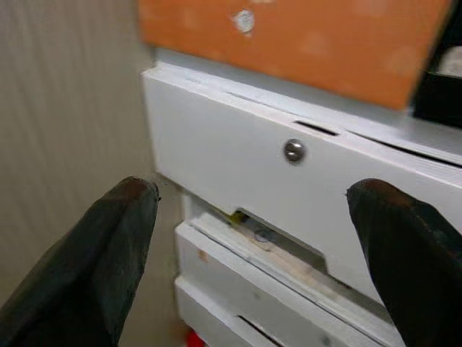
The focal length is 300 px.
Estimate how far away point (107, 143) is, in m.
0.345
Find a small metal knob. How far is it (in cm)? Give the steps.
Pixel: (293, 150)
Endpoints: (294, 139), (294, 162)
Span in pixels = 162 − 139 = 23 px
Real span ≈ 2.0 cm
Distance = focal length × real span / span in pixels = 300 × 2.0 / 23 = 26.1 cm
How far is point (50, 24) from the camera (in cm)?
25.2
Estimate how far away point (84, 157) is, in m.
0.328
